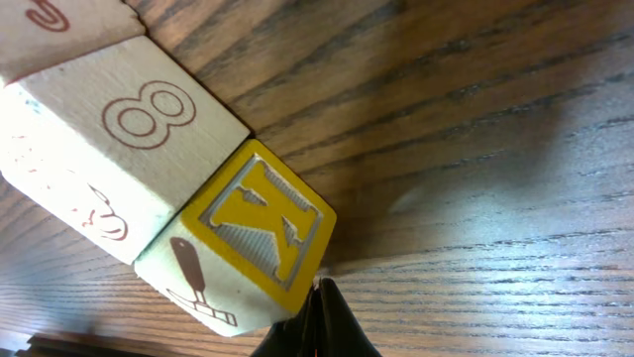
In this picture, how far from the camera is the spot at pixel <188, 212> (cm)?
~5.7 centimeters
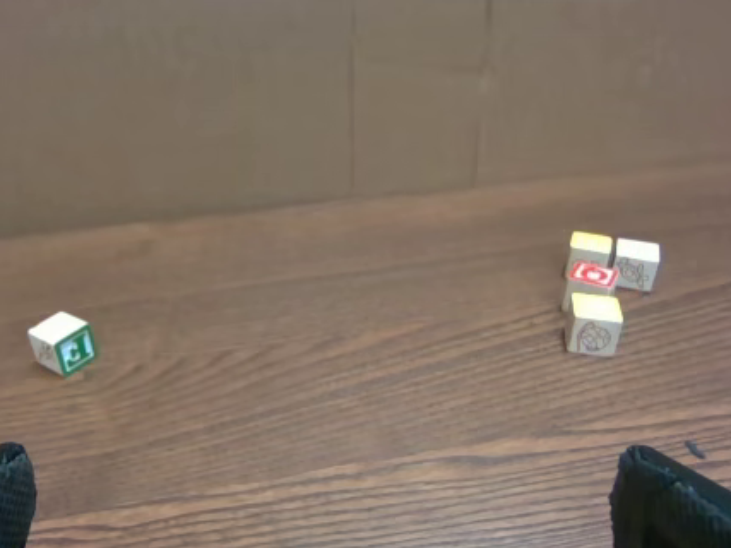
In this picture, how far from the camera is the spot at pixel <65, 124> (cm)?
~53.2 centimeters
